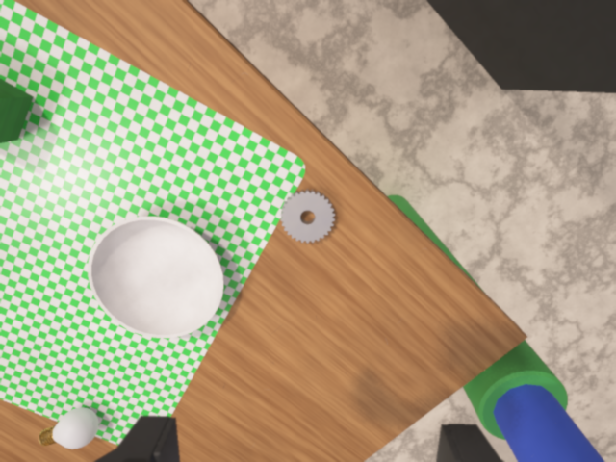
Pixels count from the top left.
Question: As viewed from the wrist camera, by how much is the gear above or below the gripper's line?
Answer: Estimate: 0.7 inches up.

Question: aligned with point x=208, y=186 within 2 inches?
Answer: no

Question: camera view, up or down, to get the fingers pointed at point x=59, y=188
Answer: Up from the camera's view.

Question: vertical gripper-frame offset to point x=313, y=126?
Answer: Shift 3.3 inches up to line up.

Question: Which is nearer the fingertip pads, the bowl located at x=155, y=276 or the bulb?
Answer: The bowl.

